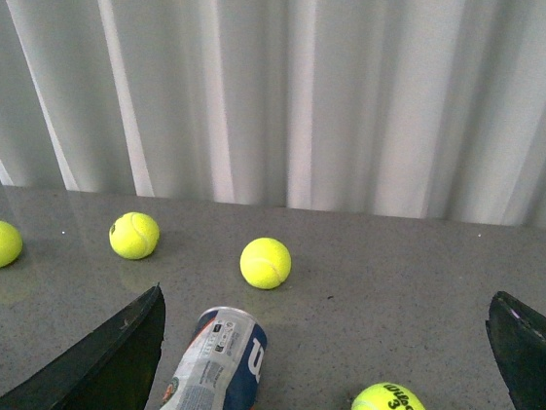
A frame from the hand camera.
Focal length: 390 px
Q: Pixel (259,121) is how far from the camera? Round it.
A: About 66 cm.
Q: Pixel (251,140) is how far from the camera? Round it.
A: About 67 cm.
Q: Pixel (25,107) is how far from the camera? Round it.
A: About 70 cm.
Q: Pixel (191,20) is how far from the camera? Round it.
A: About 58 cm.
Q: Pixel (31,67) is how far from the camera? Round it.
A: About 61 cm.
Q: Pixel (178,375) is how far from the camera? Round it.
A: About 33 cm.
